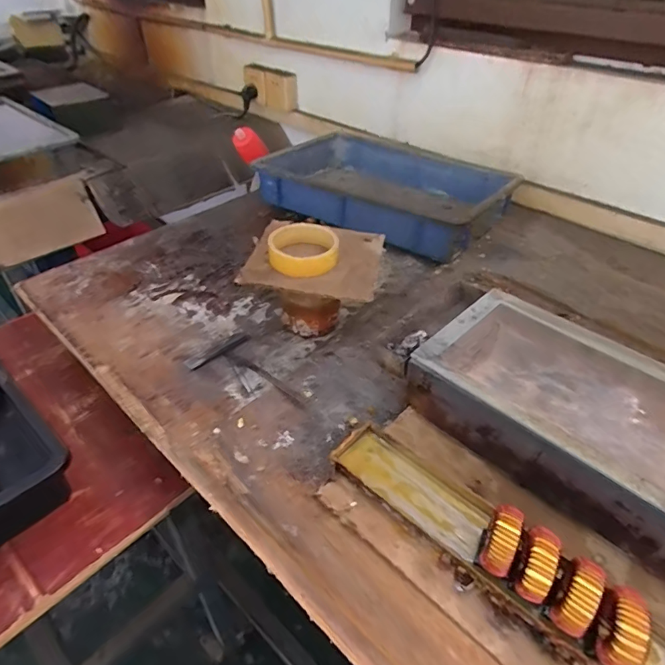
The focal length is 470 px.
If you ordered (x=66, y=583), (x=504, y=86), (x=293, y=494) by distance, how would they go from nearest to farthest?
(x=293, y=494), (x=66, y=583), (x=504, y=86)

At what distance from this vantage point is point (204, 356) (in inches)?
24.14

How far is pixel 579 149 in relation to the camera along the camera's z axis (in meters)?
0.85

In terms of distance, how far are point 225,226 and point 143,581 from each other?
0.92m

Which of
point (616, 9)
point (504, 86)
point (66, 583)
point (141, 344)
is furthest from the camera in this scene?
point (504, 86)

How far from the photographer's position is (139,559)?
1.20 metres

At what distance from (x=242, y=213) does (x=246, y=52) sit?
0.64 m

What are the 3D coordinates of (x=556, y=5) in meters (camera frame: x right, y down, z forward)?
(0.379, -0.553, 0.787)

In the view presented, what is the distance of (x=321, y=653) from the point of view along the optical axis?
40.89 inches

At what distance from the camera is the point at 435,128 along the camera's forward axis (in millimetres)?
1039

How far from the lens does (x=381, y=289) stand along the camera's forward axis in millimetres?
746

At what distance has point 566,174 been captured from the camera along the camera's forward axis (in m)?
0.89

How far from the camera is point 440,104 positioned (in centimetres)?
99.6

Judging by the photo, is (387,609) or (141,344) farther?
(141,344)

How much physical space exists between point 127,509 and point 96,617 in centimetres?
79.4

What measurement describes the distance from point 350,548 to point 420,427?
0.491 ft

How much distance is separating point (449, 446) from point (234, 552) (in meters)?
0.87

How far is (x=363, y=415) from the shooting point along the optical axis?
0.51 meters

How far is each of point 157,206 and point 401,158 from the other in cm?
58.8

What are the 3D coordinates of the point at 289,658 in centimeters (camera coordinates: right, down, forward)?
(-8.1, 62.3, 88.9)

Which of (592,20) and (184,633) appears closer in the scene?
(592,20)

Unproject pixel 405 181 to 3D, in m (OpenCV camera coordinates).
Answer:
(0.161, -0.331, 1.018)

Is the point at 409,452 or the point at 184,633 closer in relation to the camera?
the point at 409,452
